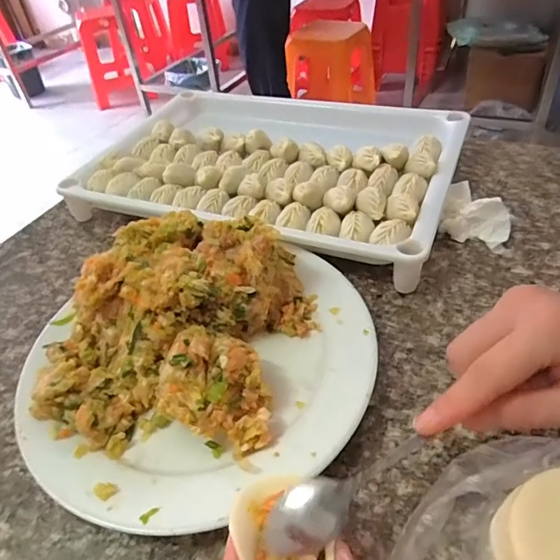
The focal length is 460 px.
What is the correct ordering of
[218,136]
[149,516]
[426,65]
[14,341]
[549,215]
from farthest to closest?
[426,65] > [218,136] > [549,215] > [14,341] > [149,516]

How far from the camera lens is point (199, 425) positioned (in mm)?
280

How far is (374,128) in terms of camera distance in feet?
1.842

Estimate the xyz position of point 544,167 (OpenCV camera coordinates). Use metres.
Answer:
(0.284, -0.121, 0.499)

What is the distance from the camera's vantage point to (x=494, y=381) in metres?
0.220

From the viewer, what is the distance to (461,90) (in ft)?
7.491

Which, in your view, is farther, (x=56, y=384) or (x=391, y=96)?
(x=391, y=96)

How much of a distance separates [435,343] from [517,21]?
2.371m

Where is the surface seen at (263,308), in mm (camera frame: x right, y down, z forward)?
(-12, 21, 337)

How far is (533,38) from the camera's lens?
2092 mm

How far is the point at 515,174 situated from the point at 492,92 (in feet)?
6.858

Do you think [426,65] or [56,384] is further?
[426,65]

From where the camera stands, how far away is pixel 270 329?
35.7 centimetres

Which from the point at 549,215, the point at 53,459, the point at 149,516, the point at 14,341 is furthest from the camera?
the point at 549,215

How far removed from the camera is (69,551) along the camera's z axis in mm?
267

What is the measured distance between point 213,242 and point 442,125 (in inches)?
12.83

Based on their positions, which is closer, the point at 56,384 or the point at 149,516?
the point at 149,516

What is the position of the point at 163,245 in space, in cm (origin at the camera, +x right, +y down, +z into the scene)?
(-8.8, -2.6, 34.8)

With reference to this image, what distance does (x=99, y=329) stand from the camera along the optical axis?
0.345m

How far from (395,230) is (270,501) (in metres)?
0.233

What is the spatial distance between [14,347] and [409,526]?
0.329 metres

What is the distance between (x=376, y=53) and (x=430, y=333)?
91.79 inches

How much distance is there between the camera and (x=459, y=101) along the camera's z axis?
2.369 metres
